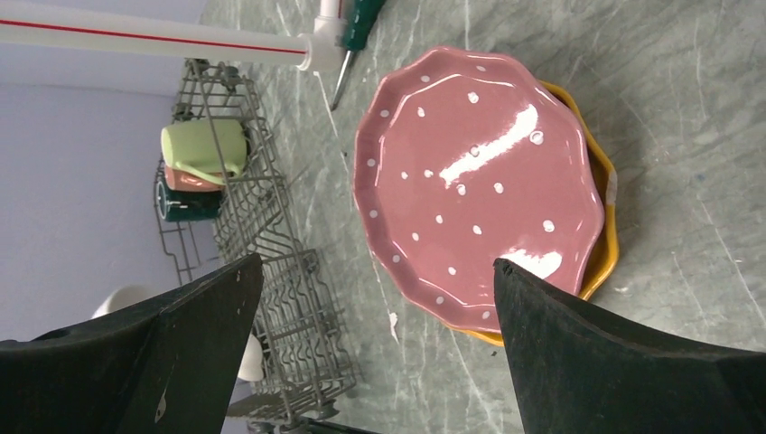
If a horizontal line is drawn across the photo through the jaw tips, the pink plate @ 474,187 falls above it.
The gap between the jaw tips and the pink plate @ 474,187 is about 139 millimetres.
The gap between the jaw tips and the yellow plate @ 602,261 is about 142 millimetres.
